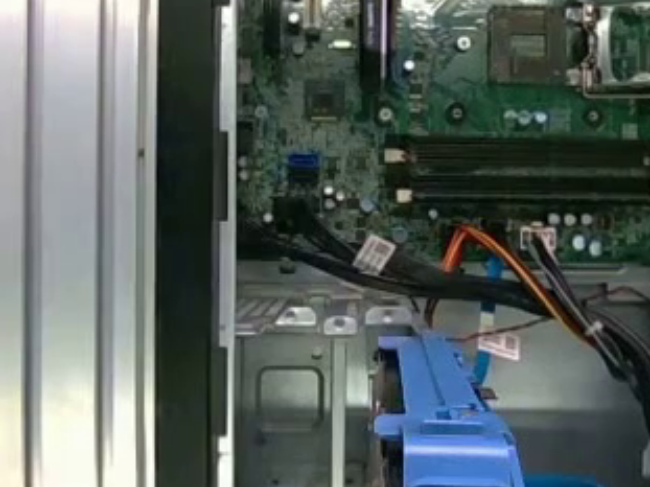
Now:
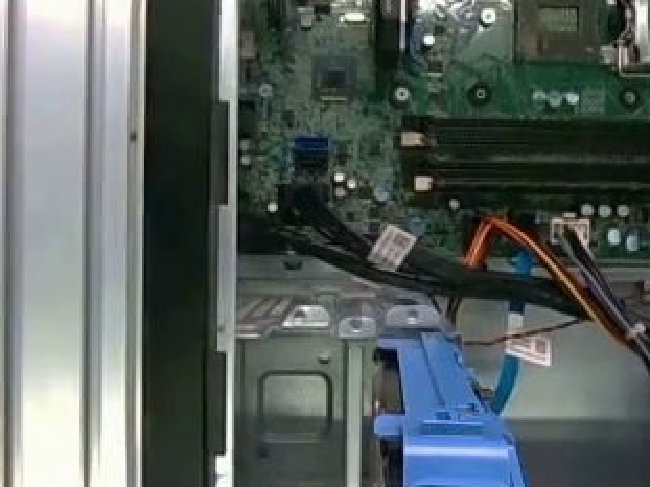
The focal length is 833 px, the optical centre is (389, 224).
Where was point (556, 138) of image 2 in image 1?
[526, 154]
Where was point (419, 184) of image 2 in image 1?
[400, 197]
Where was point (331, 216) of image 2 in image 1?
[320, 226]
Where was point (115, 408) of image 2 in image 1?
[126, 404]
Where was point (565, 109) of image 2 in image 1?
[534, 127]
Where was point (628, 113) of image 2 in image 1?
[591, 130]
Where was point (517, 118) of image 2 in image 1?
[490, 135]
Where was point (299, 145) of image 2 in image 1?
[293, 161]
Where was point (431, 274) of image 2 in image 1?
[411, 278]
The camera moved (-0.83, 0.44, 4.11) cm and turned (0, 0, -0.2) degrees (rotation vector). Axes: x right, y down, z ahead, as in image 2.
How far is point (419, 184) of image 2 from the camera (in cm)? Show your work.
Match in image 1: (400, 197)
Lens distortion: small
With the camera's turn undone = (400, 197) rotated by (0, 0, 0.2) degrees = (400, 197)
Shift in x = 400 - 419 = -19 px
Pixels from centre = 400 - 389 = 11 px
Depth = (focal length * move right - pixels from centre * move ahead) / shift = (833 * (-0.83) - 11 * 4.11) / (-19) = (-691.39 - 45.21) / (-19) = -736.6 / (-19) = 38.8 cm
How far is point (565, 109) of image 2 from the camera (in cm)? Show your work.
Match in image 1: (534, 127)
Lens distortion: small
With the camera's turn undone = (534, 127) rotated by (0, 0, 0.2) degrees = (534, 128)
Shift in x = 534 - 565 = -31 px
Pixels from centre = 534 - 389 = 145 px
Depth = (focal length * move right - pixels from centre * move ahead) / shift = (833 * (-0.83) - 145 * 4.11) / (-31) = (-691.39 - 595.95) / (-31) = -1287.34 / (-31) = 41.5 cm
